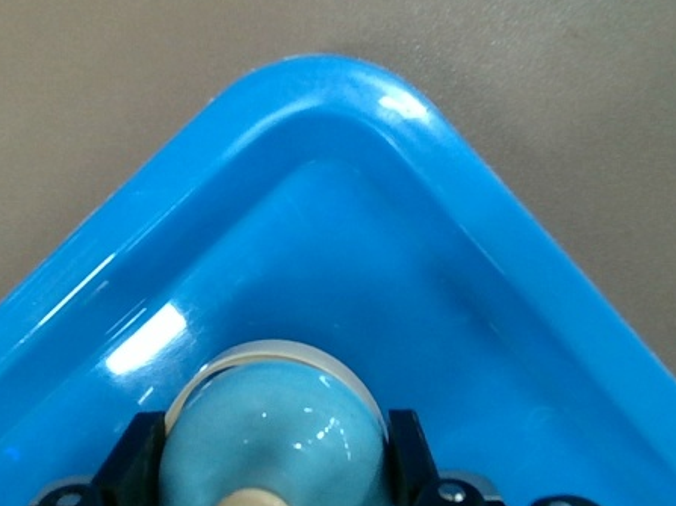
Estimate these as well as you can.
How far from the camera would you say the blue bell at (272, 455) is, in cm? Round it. The depth is 13cm.
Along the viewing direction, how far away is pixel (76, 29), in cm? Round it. Somewhere near 17cm.
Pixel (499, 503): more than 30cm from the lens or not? No
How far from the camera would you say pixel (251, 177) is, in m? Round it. Somewhere near 0.15m.
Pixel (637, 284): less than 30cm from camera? Yes
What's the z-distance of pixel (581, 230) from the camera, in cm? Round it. That's 17cm.
